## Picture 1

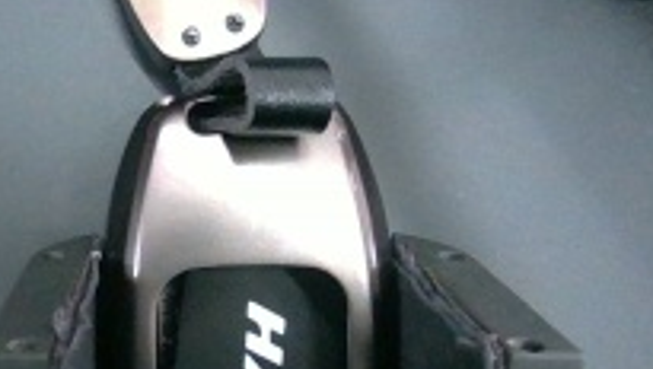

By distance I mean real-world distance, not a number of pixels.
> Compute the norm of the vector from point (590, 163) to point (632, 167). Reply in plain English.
Point (632, 167) lies at a distance from point (590, 163) of about 0.7 centimeters.
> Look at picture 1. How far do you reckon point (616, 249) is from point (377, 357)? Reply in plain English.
The segment joining point (616, 249) and point (377, 357) has a length of 6.0 centimeters.
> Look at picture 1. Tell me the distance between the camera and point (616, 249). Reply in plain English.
The estimated depth of point (616, 249) from the camera is 12.8 centimeters.
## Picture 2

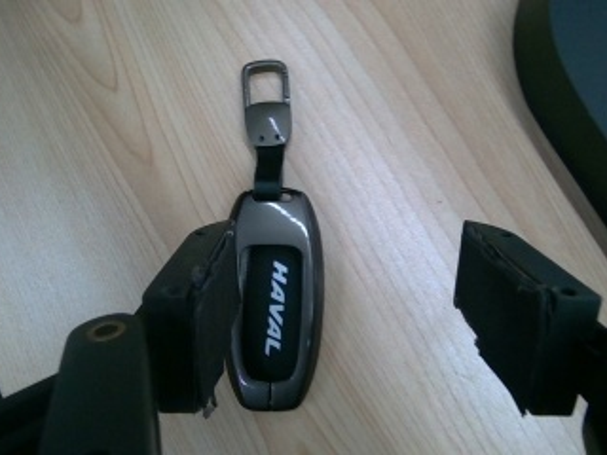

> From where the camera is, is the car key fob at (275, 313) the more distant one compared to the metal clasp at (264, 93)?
no
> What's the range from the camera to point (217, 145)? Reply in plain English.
Point (217, 145) has a depth from the camera of 18.8 centimeters.
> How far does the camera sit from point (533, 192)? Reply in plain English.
From the lens, point (533, 192) is about 18.5 centimeters away.
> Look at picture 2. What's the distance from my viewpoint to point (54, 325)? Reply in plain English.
Point (54, 325) appears at a camera distance of 17.8 centimeters.
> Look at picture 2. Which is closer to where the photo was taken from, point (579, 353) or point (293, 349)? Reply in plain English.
Of point (579, 353) and point (293, 349), the one in front from the camera's view is point (579, 353).
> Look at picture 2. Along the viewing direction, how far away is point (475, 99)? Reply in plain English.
From where the picture was taken, point (475, 99) is about 19.1 centimeters away.
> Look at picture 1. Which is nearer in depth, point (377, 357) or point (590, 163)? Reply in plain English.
Of point (377, 357) and point (590, 163), the lower depth value goes to point (377, 357).
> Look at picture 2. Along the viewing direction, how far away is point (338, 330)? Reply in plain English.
The estimated depth of point (338, 330) from the camera is 17.8 centimeters.
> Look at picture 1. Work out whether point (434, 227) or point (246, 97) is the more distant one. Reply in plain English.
Of point (434, 227) and point (246, 97), the one farther from the camera is point (434, 227).
